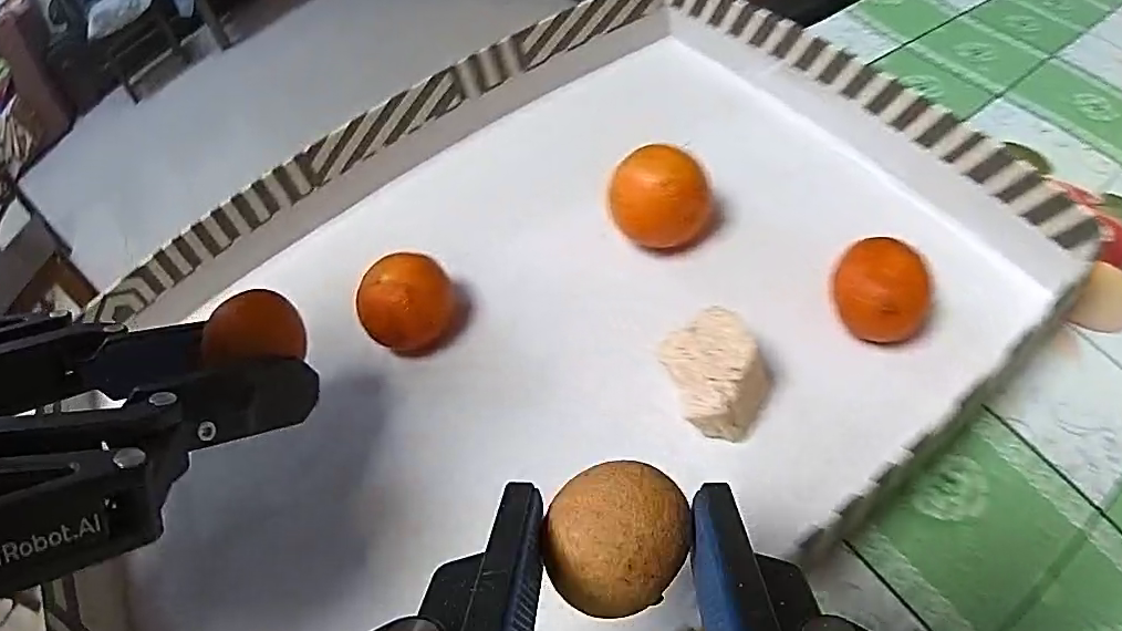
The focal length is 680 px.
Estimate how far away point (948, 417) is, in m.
0.141
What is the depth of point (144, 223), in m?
2.006
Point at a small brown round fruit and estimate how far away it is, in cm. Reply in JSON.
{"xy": [257, 322], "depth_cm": 17.1}
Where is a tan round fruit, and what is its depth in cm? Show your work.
Position in the image: (620, 523)
Endpoints: (616, 462), (616, 618)
Apparent size = 618 - 462 = 156 px
Real size ≈ 2.8 cm
Distance from the camera = focal length * real size / apparent size = 680 * 2.8 / 156 = 12.2 cm
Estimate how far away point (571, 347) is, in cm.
21.2
